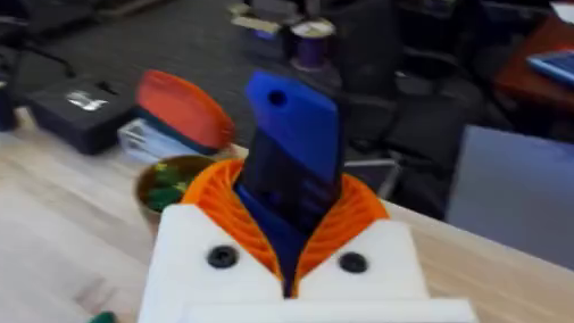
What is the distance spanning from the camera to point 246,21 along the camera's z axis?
3313 mm

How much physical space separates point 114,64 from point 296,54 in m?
1.466

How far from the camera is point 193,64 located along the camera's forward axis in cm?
332.9

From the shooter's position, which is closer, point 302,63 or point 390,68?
point 390,68

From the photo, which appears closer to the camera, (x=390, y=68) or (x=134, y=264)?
(x=134, y=264)

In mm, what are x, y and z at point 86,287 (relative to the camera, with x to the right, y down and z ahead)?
(-276, 173, 577)

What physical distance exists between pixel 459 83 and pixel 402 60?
104.6 cm

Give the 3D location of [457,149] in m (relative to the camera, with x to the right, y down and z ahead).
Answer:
(0.629, -0.045, 1.545)

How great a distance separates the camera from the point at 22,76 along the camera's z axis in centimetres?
305.6

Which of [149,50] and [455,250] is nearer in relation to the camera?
[455,250]

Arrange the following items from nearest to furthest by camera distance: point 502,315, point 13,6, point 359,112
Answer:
point 502,315
point 359,112
point 13,6

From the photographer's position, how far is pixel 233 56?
3.465m

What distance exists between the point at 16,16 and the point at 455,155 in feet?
8.965

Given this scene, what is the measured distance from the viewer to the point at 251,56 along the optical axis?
3.471m

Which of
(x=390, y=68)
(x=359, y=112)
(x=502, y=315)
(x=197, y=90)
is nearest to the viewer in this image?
(x=502, y=315)

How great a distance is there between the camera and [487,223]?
1.560m

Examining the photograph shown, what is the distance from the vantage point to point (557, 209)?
4.718ft

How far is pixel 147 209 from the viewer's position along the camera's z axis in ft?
1.858

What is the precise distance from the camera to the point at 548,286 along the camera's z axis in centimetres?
59.5

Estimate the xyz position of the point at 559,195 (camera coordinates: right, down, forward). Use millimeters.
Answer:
(915, 112, 1413)

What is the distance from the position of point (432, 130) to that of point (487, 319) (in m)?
1.192

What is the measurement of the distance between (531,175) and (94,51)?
3.365 m

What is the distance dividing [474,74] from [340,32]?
0.934 meters
